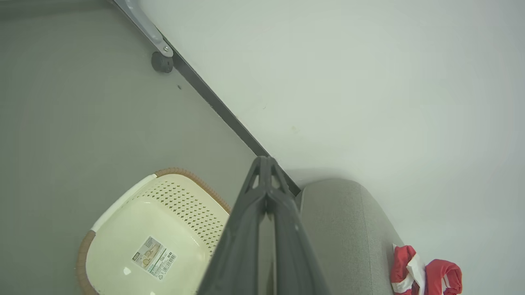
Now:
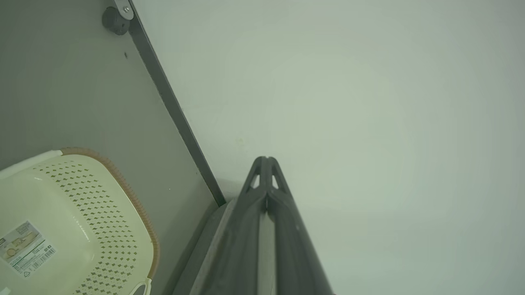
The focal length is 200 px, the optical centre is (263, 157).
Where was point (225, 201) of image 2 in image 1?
[300, 190]
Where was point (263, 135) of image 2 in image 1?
[317, 113]
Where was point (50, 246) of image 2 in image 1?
[171, 253]
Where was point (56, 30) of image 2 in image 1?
[125, 87]
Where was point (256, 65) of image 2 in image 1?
[288, 46]
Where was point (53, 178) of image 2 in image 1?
[158, 199]
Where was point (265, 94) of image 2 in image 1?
[306, 71]
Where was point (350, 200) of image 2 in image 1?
[441, 153]
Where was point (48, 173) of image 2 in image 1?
[153, 197]
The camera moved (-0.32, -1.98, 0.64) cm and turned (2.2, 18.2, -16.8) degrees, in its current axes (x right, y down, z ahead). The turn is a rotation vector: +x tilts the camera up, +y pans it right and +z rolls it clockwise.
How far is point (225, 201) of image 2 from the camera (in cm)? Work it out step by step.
Match in image 1: (300, 190)
Lens distortion: small
Corrected for the turn = (300, 190) rotated by (-2.2, -18.2, 16.8) degrees = (224, 198)
Disparity in y = 198 - 201 = -3 px, too small to triangulate
Depth ≈ 91.9 cm
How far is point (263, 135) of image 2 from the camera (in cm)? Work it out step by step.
Match in image 1: (317, 113)
Lens distortion: small
Corrected for the turn = (317, 113) rotated by (-2.2, -18.2, 16.8) degrees = (262, 130)
Disparity in y = 130 - 135 = -5 px, too small to triangulate
Depth ≈ 69.0 cm
